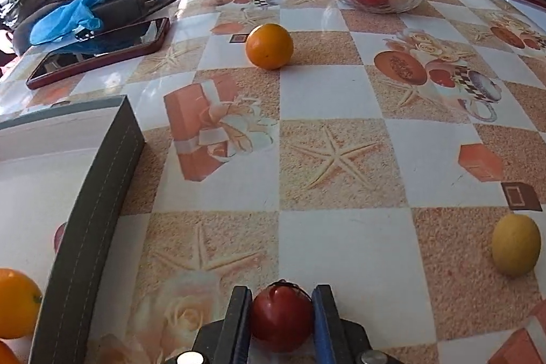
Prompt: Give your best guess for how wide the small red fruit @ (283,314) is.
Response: 23 millimetres

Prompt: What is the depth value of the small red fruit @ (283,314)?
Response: 104 millimetres

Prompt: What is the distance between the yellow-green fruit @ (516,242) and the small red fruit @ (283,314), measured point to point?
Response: 102 millimetres

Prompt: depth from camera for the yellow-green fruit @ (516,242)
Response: 114 millimetres

